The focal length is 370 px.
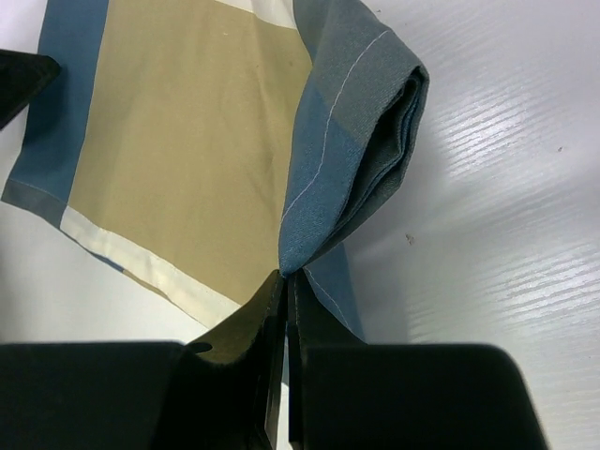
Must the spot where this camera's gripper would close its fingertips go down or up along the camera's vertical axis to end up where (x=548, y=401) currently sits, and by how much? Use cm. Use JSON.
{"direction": "down", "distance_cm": 7.2}

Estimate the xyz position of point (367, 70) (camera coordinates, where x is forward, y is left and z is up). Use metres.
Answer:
(0.126, -0.023, 0.053)

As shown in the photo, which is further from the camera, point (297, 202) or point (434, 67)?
point (434, 67)

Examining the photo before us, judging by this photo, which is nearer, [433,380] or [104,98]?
[433,380]

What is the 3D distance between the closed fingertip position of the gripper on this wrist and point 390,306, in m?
0.096

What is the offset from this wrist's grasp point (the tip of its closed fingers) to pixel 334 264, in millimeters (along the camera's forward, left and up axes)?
(70, -24, -3)

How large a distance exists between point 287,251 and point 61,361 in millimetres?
103

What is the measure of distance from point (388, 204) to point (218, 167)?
0.113 metres

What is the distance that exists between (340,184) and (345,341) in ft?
0.209

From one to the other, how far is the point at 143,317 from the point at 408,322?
212mm

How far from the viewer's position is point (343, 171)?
0.419 feet

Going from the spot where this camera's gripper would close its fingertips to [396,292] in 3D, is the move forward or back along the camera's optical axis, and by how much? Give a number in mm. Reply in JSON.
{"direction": "forward", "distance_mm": 69}

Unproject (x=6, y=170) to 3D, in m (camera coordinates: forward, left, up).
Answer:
(0.348, 0.281, 0.055)

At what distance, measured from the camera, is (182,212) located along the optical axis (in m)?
0.261

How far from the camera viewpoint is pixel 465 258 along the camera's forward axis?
20.1 cm

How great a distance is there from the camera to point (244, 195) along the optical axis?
241 millimetres

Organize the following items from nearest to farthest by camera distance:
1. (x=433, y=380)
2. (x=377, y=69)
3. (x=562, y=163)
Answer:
(x=433, y=380) < (x=377, y=69) < (x=562, y=163)

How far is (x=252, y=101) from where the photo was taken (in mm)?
233

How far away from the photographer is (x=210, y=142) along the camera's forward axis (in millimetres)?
248

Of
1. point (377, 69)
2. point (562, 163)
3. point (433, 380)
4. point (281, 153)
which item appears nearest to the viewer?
point (433, 380)

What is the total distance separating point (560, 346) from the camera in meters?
0.187

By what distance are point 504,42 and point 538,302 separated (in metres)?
0.133

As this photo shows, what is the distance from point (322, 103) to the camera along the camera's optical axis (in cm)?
13.6

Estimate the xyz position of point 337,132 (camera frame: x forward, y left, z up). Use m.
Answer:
(0.130, -0.013, 0.033)

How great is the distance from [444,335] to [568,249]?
0.252 ft

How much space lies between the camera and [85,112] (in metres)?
0.290
